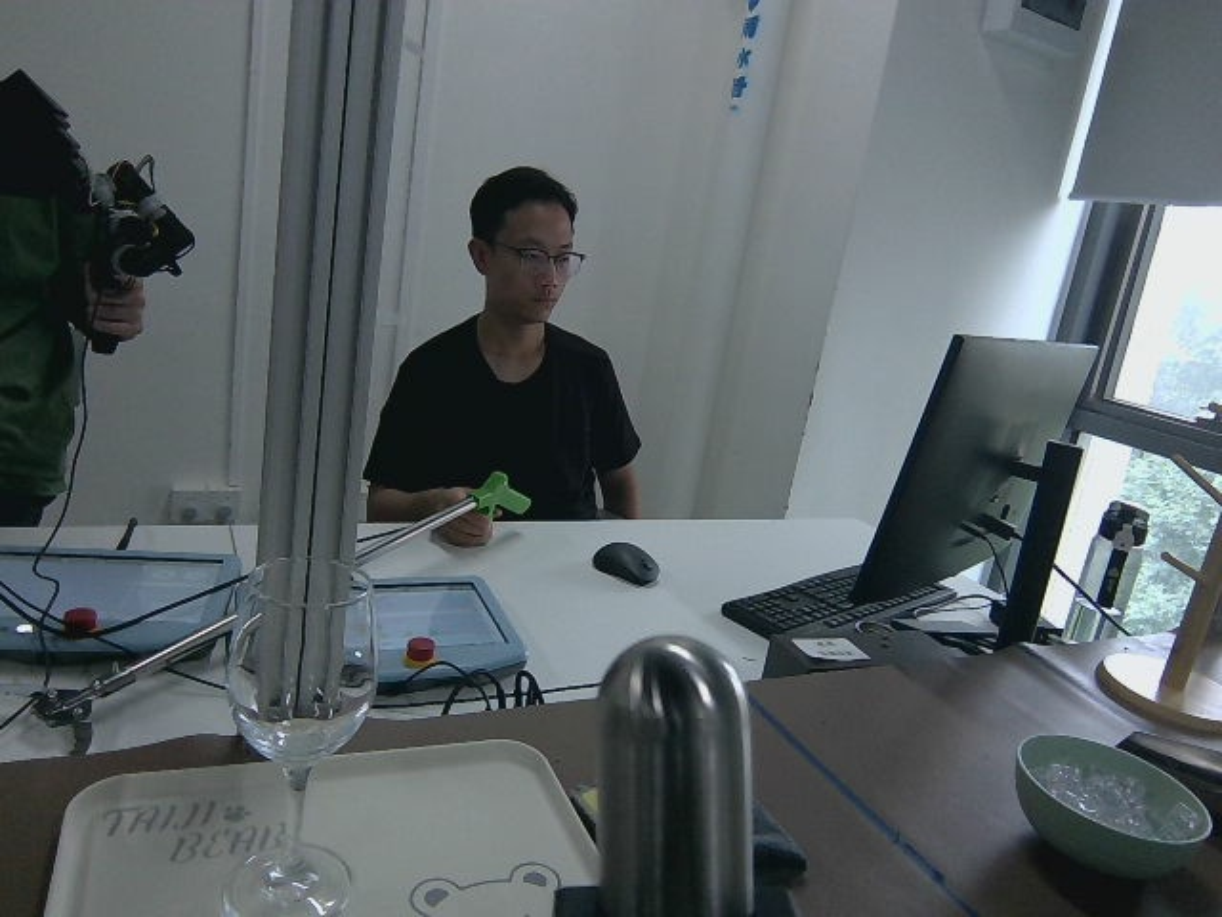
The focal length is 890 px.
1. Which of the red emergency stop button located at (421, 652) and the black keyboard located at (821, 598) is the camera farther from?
the black keyboard
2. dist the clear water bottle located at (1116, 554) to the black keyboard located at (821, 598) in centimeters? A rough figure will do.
41 centimetres
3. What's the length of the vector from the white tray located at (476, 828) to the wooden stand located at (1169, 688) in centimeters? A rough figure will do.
80 centimetres
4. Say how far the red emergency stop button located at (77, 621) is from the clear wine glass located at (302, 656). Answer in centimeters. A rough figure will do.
58 centimetres
